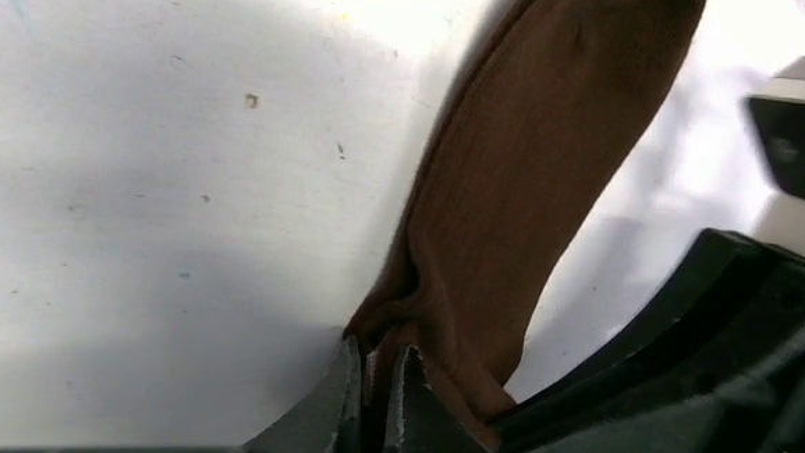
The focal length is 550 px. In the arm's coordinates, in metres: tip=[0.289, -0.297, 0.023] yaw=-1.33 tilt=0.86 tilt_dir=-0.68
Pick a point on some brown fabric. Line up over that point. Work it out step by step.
Brown fabric: pixel (566, 87)
Where the gripper would land: (364, 344)
Offset right in the image: about 0.080 m
Offset up in the image: about 0.067 m
Image right, in the arm's axes = (cos(yaw), sin(yaw)) = (cos(-1.33), sin(-1.33)) = (0.238, -0.971)
Image up, in the arm's axes = (-sin(yaw), cos(yaw)) = (0.971, 0.238)
Move = offset right * image right + offset up * image up = 0.080 * (0.238, -0.971) + 0.067 * (0.971, 0.238) = (0.084, -0.062) m
Goal = tip + move = (0.289, -0.297) + (0.084, -0.062) = (0.373, -0.359) m
Length of the move = sqrt(0.084^2 + (-0.062)^2) = 0.104 m
Lined up before moving (within 0.02 m)? 0.104 >= 0.02, so no
